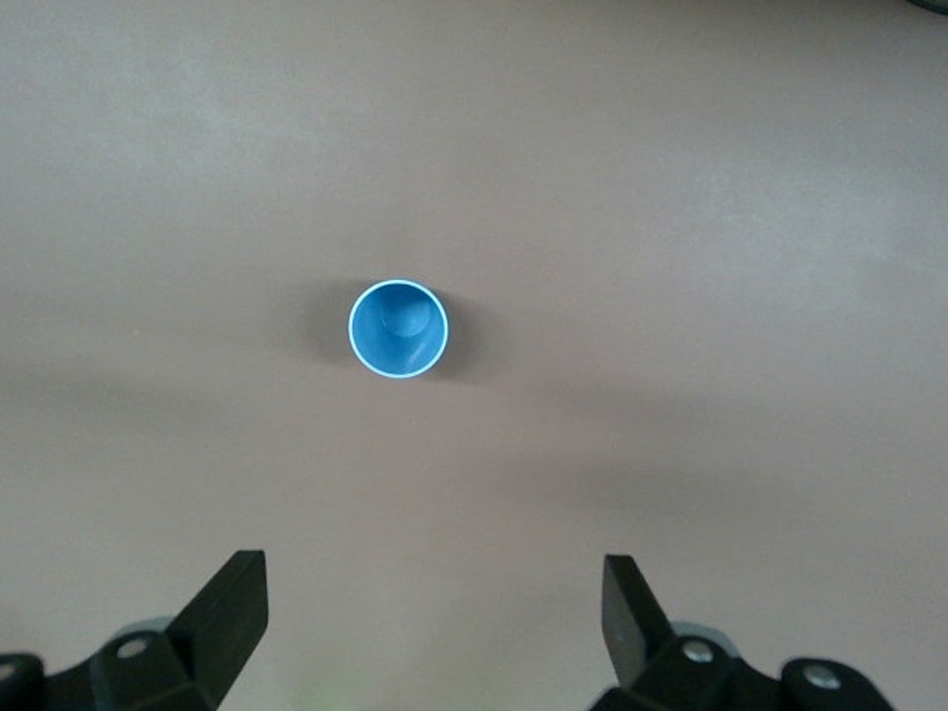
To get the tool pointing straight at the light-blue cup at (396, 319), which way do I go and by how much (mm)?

left: 64 millimeters; up: 51 millimeters

